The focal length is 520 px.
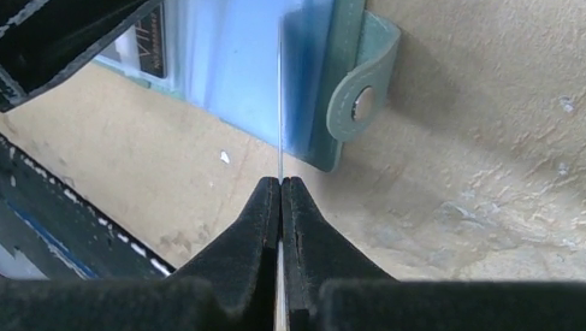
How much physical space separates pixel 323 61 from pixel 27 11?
0.093 meters

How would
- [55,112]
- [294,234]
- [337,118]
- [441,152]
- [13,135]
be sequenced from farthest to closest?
[13,135] → [55,112] → [441,152] → [337,118] → [294,234]

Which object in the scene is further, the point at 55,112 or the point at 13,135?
the point at 13,135

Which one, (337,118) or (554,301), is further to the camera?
(337,118)

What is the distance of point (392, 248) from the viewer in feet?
0.653

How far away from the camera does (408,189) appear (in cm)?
18.3

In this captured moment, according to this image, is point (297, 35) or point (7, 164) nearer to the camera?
point (297, 35)

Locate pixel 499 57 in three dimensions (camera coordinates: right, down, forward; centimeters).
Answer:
(5.8, -3.0, 14.5)

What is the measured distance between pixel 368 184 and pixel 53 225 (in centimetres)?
28.7

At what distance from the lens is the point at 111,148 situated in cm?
29.9

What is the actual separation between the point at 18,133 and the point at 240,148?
8.93 inches

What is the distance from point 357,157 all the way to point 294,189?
65 mm

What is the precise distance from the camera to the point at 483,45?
14.7 cm

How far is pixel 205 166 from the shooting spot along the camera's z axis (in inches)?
9.86

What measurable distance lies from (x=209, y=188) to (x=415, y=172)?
112mm

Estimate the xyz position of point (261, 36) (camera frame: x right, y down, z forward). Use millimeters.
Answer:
(-11, -46, 185)

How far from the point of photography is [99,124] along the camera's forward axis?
29.7 centimetres

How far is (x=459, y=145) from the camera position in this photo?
0.164 m

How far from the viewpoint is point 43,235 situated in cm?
40.3

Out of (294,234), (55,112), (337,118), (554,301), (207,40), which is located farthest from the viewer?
(55,112)

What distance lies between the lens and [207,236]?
0.274 metres

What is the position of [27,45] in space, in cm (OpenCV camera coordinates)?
(-8.0, -3.6, 15.3)

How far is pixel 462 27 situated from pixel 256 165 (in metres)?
0.110
